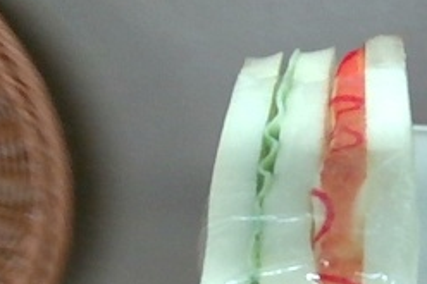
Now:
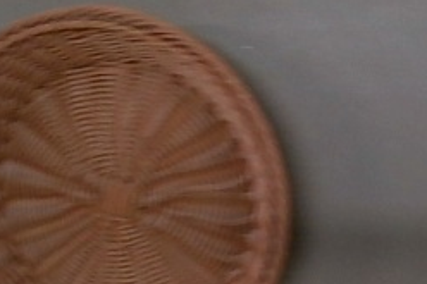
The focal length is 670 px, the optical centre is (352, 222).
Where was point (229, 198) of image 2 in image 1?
[6, 169]
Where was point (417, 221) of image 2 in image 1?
hidden
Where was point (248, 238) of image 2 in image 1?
[32, 220]
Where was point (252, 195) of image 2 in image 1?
[34, 166]
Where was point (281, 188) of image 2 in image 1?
[58, 159]
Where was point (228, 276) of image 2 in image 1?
[7, 267]
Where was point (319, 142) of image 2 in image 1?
[124, 99]
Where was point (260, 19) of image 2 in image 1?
out of view
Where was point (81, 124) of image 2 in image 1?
out of view
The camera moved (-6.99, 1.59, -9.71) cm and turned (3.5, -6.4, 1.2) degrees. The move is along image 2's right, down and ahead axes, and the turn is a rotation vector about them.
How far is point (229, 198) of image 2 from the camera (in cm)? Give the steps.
Same point in image 1: (6, 169)
Lens distortion: small
Corrected for the turn = (6, 169) rotated by (-3.5, 6.4, -1.2) degrees = (96, 218)
Parallax in x = 96 - 229 = -133 px
Pixels from centre = 96 - 352 = -256 px
Depth = (focal length * move right - pixels from centre * move ahead) / parallax = (670 * (-6.99) - (-256) * (-9.71)) / (-133) = (-4683.3 - 2485.76) / (-133) = -7169.06 / (-133) = 53.9 cm
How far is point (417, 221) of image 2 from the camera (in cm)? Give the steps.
Same point in image 1: hidden, so can't triangulate
Depth ≈ 53.3 cm
